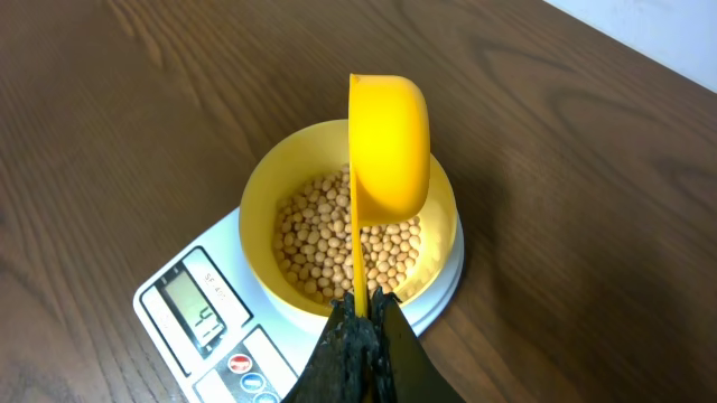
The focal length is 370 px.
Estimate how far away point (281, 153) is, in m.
0.22
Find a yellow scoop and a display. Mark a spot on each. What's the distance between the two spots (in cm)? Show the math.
Yellow scoop: pixel (389, 141), depth ≈ 12.6 cm
Display: pixel (203, 320), depth ≈ 23.9 cm
Offset across the image ≈ 15.0 cm
Depth offset = 23.9 - 12.6 = 11.3 cm
Total distance = sqrt(offset across the image^2 + depth offset^2) = sqrt(15.0^2 + 11.3^2) = 18.8 cm
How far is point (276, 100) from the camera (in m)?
0.34
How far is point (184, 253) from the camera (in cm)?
25.8
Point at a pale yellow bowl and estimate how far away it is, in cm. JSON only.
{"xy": [309, 155], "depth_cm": 23.4}
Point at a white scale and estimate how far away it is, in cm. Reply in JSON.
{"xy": [235, 348], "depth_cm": 23.0}
